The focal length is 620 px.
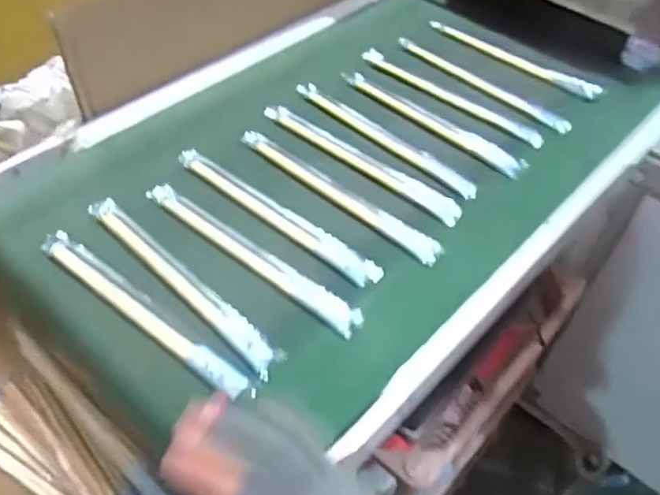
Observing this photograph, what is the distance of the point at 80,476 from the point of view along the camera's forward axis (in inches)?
18.77

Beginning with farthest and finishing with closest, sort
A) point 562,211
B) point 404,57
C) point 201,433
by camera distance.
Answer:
point 404,57 > point 562,211 > point 201,433

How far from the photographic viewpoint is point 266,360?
450 millimetres

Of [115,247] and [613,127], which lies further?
[613,127]

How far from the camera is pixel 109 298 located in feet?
1.574

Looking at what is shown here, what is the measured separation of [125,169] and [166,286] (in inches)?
5.89

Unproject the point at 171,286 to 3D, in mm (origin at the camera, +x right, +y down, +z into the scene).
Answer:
(-127, 31, 491)

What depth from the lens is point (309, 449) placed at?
32.8cm

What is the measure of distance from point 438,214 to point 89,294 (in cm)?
30.8

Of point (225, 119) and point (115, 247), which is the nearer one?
point (115, 247)

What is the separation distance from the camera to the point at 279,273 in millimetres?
505

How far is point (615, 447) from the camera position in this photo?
2.957ft

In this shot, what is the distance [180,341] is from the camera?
0.458 meters

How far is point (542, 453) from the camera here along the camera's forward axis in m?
1.011

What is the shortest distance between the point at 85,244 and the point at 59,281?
0.127 feet

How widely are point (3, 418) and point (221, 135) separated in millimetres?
323

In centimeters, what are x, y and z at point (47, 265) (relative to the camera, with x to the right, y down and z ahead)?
(-23.0, 1.4, 49.8)

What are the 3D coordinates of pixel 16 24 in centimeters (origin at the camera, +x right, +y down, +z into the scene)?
(-53.6, -38.1, 104.8)

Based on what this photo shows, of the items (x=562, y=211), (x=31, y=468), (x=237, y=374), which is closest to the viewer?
(x=237, y=374)

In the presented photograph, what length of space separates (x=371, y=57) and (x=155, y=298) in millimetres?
411

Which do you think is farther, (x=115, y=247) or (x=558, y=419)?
(x=558, y=419)

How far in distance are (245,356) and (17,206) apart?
260 millimetres

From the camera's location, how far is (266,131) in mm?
625
